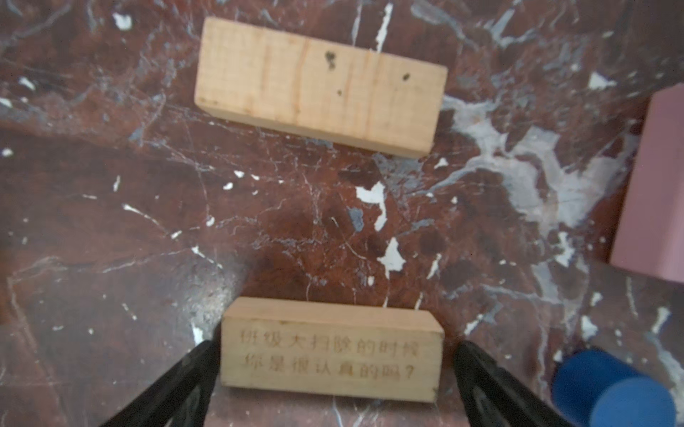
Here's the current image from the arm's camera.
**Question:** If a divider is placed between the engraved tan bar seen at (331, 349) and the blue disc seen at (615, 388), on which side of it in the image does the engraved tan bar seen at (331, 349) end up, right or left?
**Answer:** left

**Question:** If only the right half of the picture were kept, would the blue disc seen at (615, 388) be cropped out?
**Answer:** no

